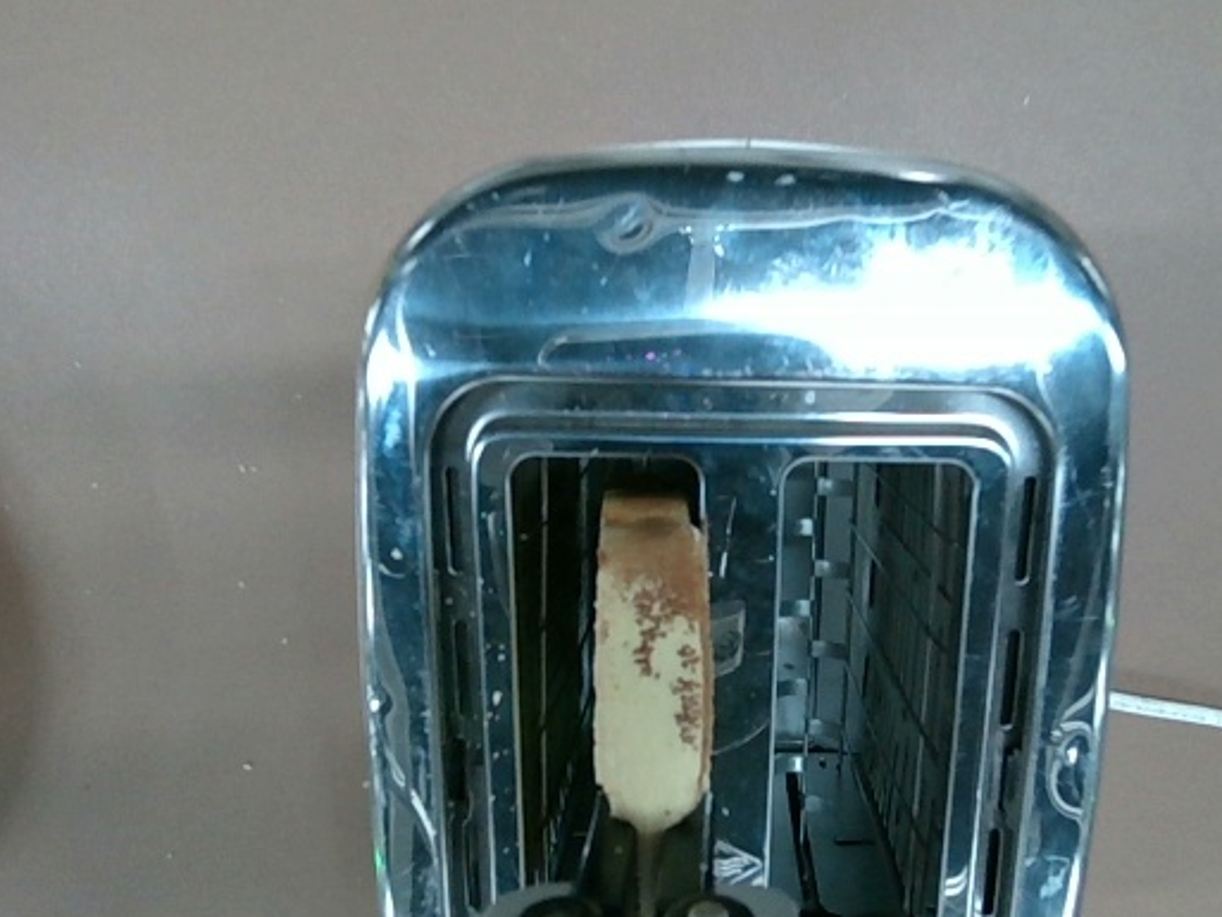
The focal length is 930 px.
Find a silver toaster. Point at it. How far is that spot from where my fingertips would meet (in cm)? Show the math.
Where the fingertips would meet: at (654, 844), depth ≈ 16.4 cm
Silver toaster: at (856, 351), depth ≈ 16.8 cm
Ahead = object depth - fingertip depth = 16.8 - 16.4 = 0.4 cm
Right of the fingertips ≈ 3.7 cm
Down from the fingertips ≈ -8.8 cm
Total distance = √(ahead² + right² + down²) = √(0.4² + 3.7² + (-8.8)²) = 9.6 cm
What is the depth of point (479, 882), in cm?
19.7
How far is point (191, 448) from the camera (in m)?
0.353
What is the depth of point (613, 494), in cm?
18.9
